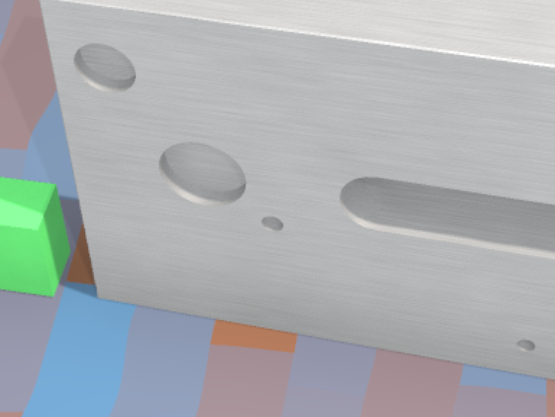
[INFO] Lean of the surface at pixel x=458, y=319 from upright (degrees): 0
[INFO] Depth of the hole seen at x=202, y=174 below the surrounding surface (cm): 0.6
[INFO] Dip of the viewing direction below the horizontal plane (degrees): 48
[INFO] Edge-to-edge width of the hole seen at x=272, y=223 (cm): 0.7
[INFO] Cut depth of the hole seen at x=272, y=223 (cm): 0.3
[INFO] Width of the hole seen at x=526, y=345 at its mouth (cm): 0.6
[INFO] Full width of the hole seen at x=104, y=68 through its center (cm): 1.9
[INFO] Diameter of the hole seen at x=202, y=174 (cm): 2.8
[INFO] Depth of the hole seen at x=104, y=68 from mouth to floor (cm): 0.5
